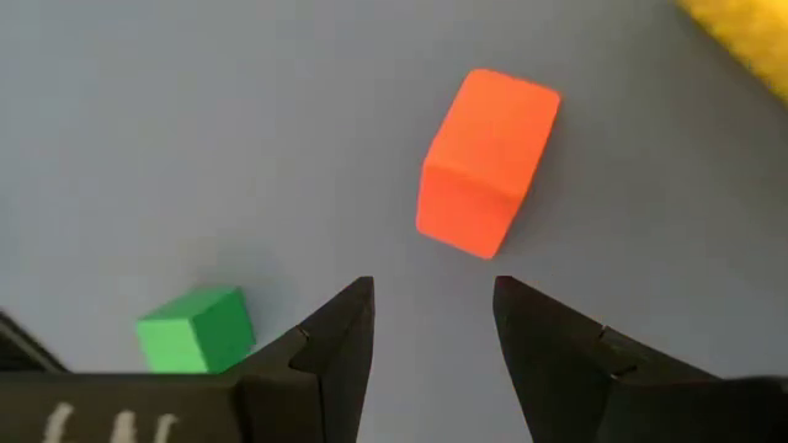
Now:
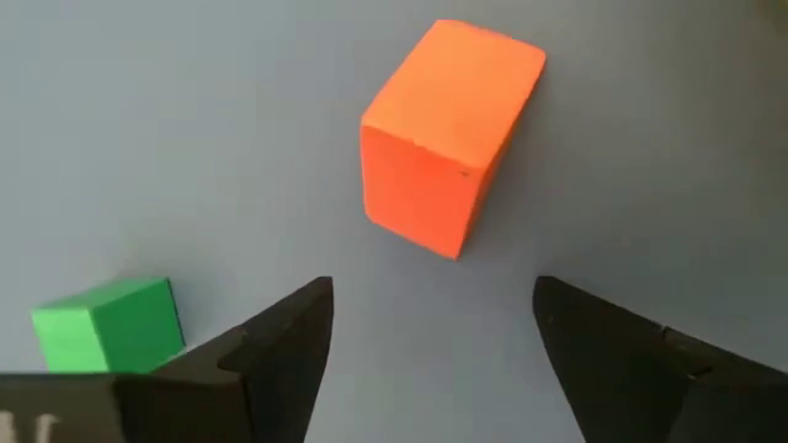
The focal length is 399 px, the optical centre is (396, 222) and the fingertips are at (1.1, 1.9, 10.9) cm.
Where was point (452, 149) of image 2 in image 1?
[493, 181]
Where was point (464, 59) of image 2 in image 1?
[498, 106]
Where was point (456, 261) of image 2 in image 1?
[489, 262]
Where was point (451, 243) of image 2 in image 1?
[488, 249]
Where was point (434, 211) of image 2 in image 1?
[477, 225]
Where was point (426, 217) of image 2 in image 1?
[470, 230]
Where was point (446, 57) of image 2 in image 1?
[484, 103]
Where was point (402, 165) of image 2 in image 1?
[454, 193]
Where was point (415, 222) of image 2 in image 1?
[460, 233]
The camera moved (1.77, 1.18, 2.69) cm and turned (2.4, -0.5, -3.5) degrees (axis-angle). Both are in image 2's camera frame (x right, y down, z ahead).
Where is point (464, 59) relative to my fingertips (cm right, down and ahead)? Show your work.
Match in image 1: (498, 106)
Lens distortion: small
With the camera's turn undone = (498, 106) rotated by (-2.4, 0.5, 3.5) degrees = (507, 130)
Disparity in y = 130 − 59 = 71 px
Pixels from centre = 130 − 222 = -92 px
Depth = (focal length × move down − pixels from centre × move ahead) / disparity = (399 × 1.18 − (-92) × 2.69) / 71 = (470.82 − (-247.48)) / 71 = 718.3 / 71 = 10.1 cm
Right of the camera = (x − centre x) × depth / focal length = (464 − 396) × 10.1 / 399 = 1.7 cm
Down from the camera = (y − centre y) × depth / focal length = (59 − 222) × 10.1 / 399 = -4.1 cm
Offset = (right, down, depth) − fingertips = (1.7, -4.1, 10.1) − (1.1, 1.9, 10.9) = (0.6, -6.0, -0.8) cm
Between the fingers? no
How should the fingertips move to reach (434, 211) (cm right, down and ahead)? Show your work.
Match in image 1: (477, 225)
Lens distortion: small
With the camera's turn undone = (477, 225) rotated by (-2.4, 0.5, 3.5) degrees = (480, 247)
Disparity in x = 480 − 434 = 46 px
Pixels from centre = 480 − 396 = 84 px
Depth = (focal length × move right − pixels from centre × move ahead) / disparity = (399 × 1.77 − 84 × 2.69) / 46 = (706.23 − 225.96) / 46 = 480.27 / 46 = 10.4 cm
Right of the camera = (x − centre x) × depth / focal length = (434 − 396) × 10.4 / 399 = 1.0 cm
Down from the camera = (y − centre y) × depth / focal length = (211 − 222) × 10.4 / 399 = -0.3 cm
Offset = (right, down, depth) − fingertips = (1.0, -0.3, 10.4) − (1.1, 1.9, 10.9) = (-0.1, -2.2, -0.5) cm
Between the fingers? no
